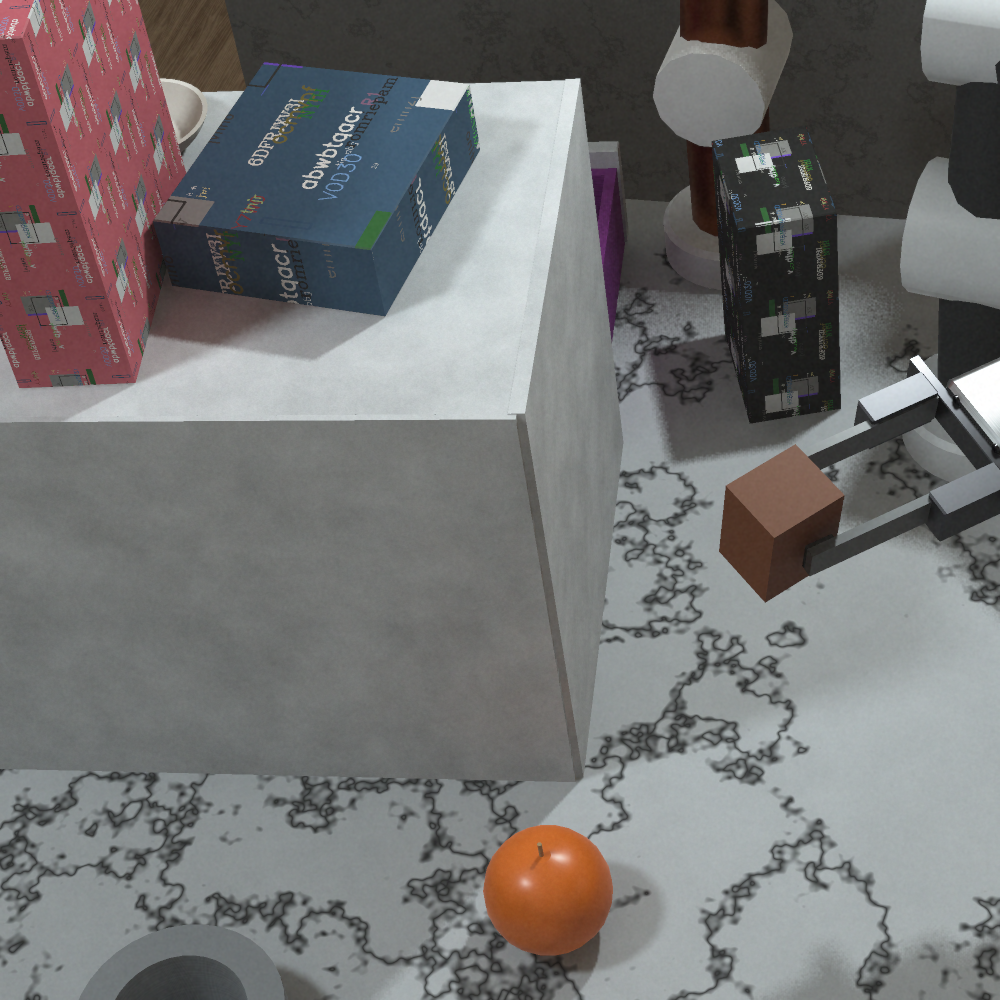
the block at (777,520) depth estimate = 1.04 metres
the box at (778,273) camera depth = 1.41 metres
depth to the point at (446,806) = 1.30 metres
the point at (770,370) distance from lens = 1.46 metres
